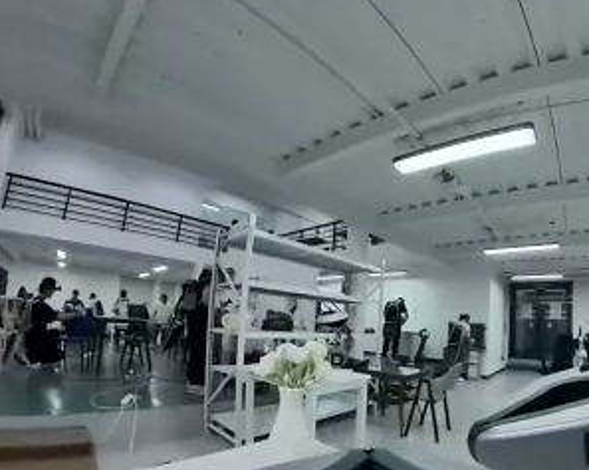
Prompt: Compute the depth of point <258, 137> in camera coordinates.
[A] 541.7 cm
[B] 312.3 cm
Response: B

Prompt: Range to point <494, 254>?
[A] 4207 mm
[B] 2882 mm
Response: A

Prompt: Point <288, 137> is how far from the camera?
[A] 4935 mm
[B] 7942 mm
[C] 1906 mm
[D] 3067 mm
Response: D

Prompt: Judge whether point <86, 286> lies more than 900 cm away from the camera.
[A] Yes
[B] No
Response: B

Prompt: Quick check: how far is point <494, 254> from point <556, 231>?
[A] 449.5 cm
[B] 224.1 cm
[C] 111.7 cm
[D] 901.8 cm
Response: C

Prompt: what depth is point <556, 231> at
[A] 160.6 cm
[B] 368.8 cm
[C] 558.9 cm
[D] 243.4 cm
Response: B

